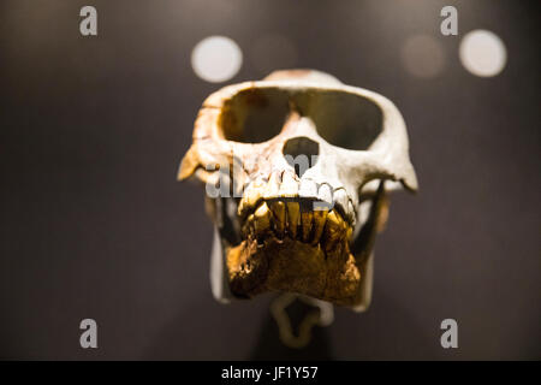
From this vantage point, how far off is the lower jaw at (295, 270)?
Roughly 41.7 centimetres.
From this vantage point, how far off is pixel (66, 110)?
Roughly 56.0 centimetres.
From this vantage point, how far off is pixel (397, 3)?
Roughly 55.6 centimetres.
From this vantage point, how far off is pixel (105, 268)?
Roughly 56.2 centimetres.
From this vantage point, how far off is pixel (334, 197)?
Roughly 40.6 centimetres.
